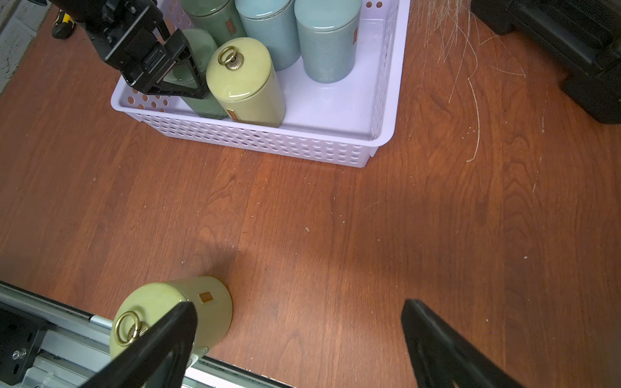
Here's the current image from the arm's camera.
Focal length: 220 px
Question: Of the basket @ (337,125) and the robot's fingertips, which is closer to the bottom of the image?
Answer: the robot's fingertips

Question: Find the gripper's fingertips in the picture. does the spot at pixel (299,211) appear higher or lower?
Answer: higher

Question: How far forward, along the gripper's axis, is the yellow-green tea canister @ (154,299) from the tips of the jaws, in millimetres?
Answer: 67

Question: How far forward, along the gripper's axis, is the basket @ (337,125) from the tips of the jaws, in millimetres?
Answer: 247

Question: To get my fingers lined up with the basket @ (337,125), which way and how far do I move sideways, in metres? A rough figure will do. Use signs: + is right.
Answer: 0.05

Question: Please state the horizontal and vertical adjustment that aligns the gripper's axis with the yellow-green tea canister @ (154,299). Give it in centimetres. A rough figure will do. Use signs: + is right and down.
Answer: -13, 8

